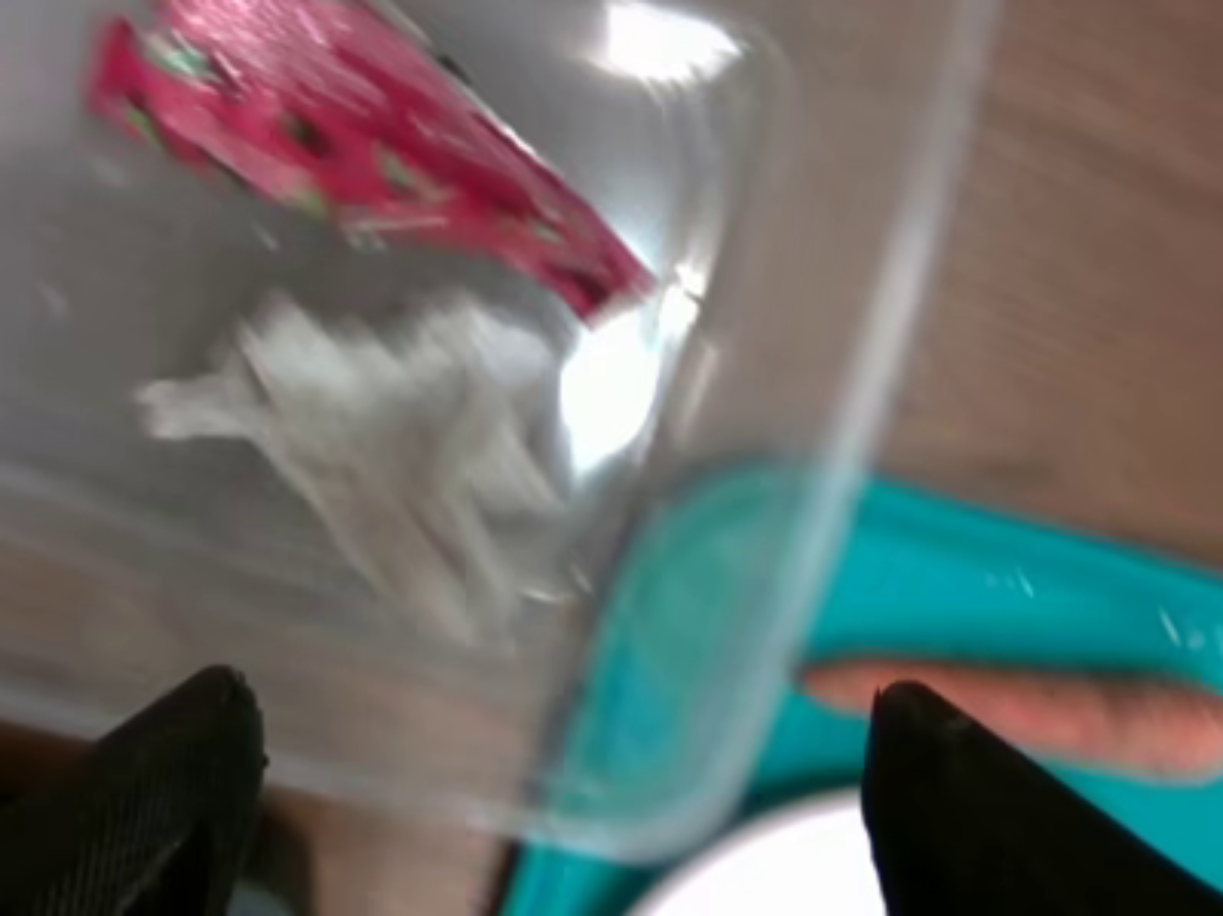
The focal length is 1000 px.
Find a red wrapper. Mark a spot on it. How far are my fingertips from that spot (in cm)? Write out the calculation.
Where the fingertips would meet: at (556, 720), depth ~ 9.5 cm
Red wrapper: at (363, 136), depth ~ 22.3 cm
Forward = object depth - fingertip depth = 22.3 - 9.5 = 12.8 cm
Right of the fingertips ~ -4.5 cm
Down from the fingertips ~ -8.6 cm
Distance = sqrt(forward**2 + right**2 + down**2) = sqrt(12.8**2 + (-4.5)**2 + (-8.6)**2) = 16.1 cm
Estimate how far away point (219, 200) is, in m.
0.25
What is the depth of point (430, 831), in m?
0.27
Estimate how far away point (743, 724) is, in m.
0.28
